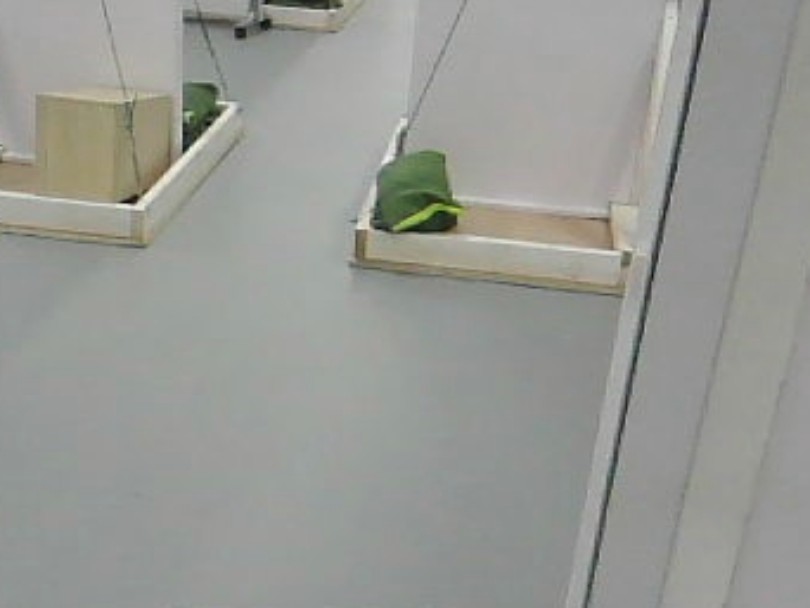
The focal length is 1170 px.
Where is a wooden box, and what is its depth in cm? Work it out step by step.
Location: (105, 143)
Endpoints: (107, 91), (107, 202)
Apparent size = 202 - 91 = 111 px
Actual size ≈ 27.3 cm
Distance from the camera = focal length × actual size / apparent size = 1170 × 27.3 / 111 = 287.8 cm
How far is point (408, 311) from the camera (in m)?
2.566
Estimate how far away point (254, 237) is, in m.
2.959
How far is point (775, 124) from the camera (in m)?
0.456
